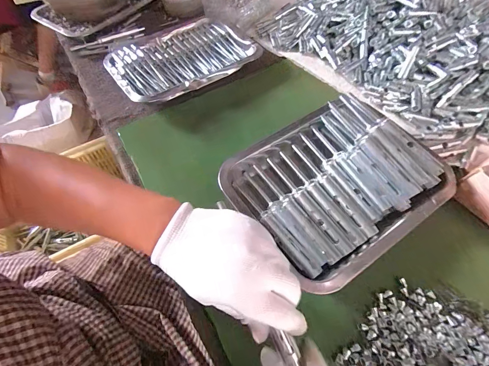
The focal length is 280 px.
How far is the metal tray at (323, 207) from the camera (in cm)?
34.1
